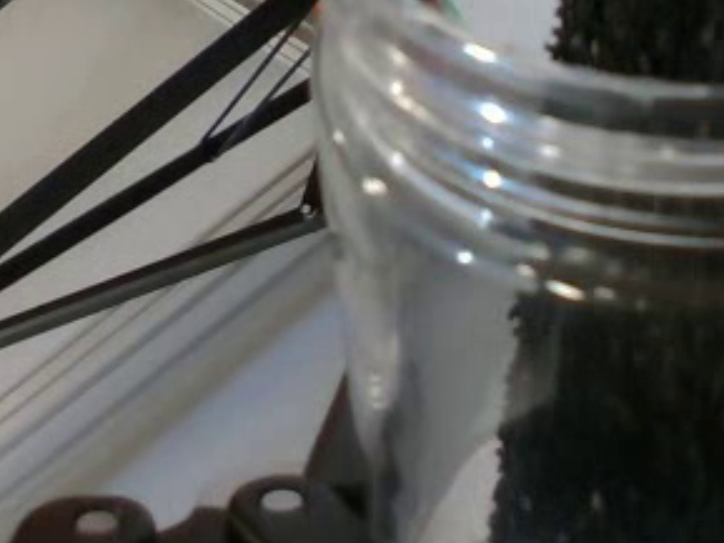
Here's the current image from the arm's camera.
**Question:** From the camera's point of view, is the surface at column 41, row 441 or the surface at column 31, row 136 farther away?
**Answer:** surface at column 31, row 136

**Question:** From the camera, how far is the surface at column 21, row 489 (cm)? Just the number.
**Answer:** 111.8

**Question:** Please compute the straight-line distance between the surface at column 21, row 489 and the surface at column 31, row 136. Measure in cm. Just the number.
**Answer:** 67.2

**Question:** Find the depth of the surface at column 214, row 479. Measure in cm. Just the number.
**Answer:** 103.9

